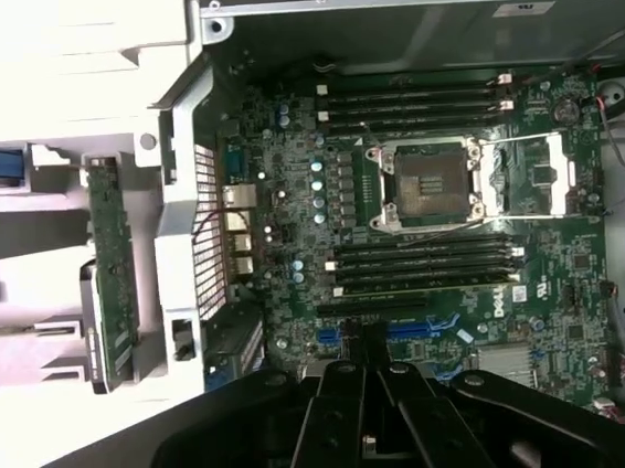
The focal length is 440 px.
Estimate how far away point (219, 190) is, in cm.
31.1
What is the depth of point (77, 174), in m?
0.357
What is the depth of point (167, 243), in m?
0.199
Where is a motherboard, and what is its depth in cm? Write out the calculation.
Pixel: (427, 208)
Edge pixels: (408, 74), (421, 362)
Size in pixels = sqrt((421 - 408)^2 + (362 - 74)^2) = 288 px
Physical size ≈ 23.3 cm
Distance from the camera = focal length * physical size / size in pixels = 440 * 23.3 / 288 = 35.6 cm
